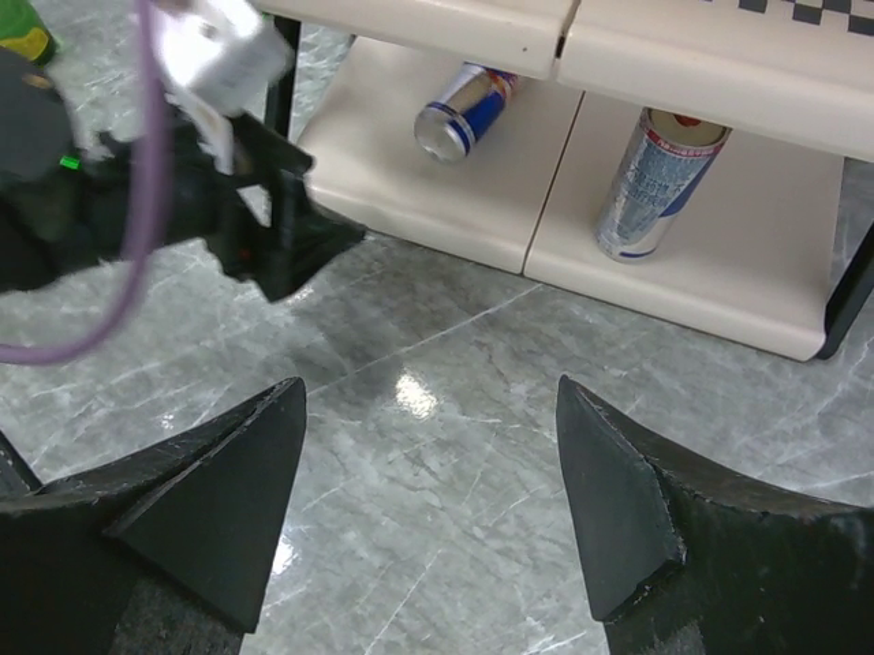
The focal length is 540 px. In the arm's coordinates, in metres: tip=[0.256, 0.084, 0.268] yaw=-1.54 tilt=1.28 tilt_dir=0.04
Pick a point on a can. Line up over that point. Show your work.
Can: pixel (672, 150)
Going straight down, the gripper lands at: (455, 490)
Offset right in the picture ≈ 0.131 m
Offset up in the picture ≈ 0.175 m
Picture right, in the arm's axes = (cos(yaw), sin(yaw)) = (cos(-1.54), sin(-1.54)) = (0.031, -1.000)
Picture up, in the arm's axes = (-sin(yaw), cos(yaw)) = (1.000, 0.031)
Move = offset right × picture right + offset up × picture up = 0.131 × (0.031, -1.000) + 0.175 × (1.000, 0.031) = (0.179, -0.126) m
Goal = tip + move = (0.256, 0.084) + (0.179, -0.126) = (0.435, -0.042) m
Distance to move = √(0.179² + (-0.126)²) = 0.219 m
Already lined up (within 0.02 m)? 0.219 ≥ 0.02, so no
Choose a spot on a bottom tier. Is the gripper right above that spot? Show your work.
Bottom tier: pixel (739, 269)
Going straight down, the gripper lands at: (455, 490)
Offset right in the picture ≈ 0.224 m
Offset up in the picture ≈ 0.164 m
Picture right, in the arm's axes = (cos(yaw), sin(yaw)) = (cos(-1.54), sin(-1.54)) = (0.031, -1.000)
Picture up, in the arm's axes = (-sin(yaw), cos(yaw)) = (1.000, 0.031)
Move = offset right × picture right + offset up × picture up = 0.224 × (0.031, -1.000) + 0.164 × (1.000, 0.031) = (0.171, -0.219) m
Goal = tip + move = (0.256, 0.084) + (0.171, -0.219) = (0.427, -0.135) m
Distance to move = √(0.171² + (-0.219)²) = 0.278 m
Lined up (within 0.02 m)? 0.278 ≥ 0.02, so no
